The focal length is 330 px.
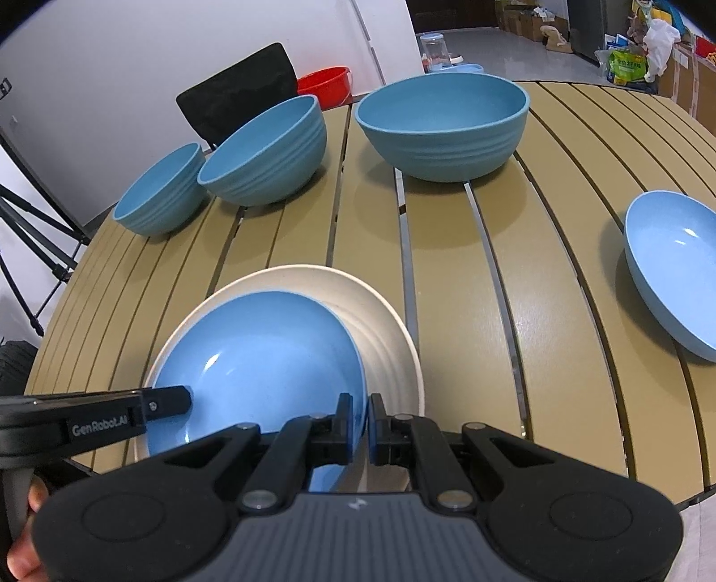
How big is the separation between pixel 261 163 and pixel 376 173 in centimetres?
11.1

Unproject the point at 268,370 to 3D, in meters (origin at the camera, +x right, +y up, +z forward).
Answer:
(-0.051, -0.026, 0.179)

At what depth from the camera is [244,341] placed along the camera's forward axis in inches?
7.26

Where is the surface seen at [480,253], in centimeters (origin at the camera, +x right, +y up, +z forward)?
(8.3, 4.8, 21.4)

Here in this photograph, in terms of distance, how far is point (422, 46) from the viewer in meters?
1.215

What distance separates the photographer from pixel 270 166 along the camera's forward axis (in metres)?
0.253

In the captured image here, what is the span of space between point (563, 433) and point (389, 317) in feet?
0.370

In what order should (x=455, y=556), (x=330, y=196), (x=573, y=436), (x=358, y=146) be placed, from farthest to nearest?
(x=358, y=146) → (x=330, y=196) → (x=573, y=436) → (x=455, y=556)

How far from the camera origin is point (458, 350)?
7.24 inches

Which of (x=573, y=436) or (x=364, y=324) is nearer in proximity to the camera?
(x=573, y=436)

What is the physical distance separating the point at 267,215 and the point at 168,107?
6.211ft

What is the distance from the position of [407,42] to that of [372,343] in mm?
1690

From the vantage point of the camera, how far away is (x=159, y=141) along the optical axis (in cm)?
160.3

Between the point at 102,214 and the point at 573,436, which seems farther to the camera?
the point at 102,214

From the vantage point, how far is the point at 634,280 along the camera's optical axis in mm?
150

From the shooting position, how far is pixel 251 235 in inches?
12.12

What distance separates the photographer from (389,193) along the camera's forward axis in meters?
0.275

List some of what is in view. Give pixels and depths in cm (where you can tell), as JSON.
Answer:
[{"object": "red bucket", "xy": [327, 83], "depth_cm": 116.0}, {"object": "tripod", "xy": [31, 233]}, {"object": "black chair", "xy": [242, 94], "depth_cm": 76.7}, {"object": "blue plate", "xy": [264, 354], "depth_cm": 18.2}]
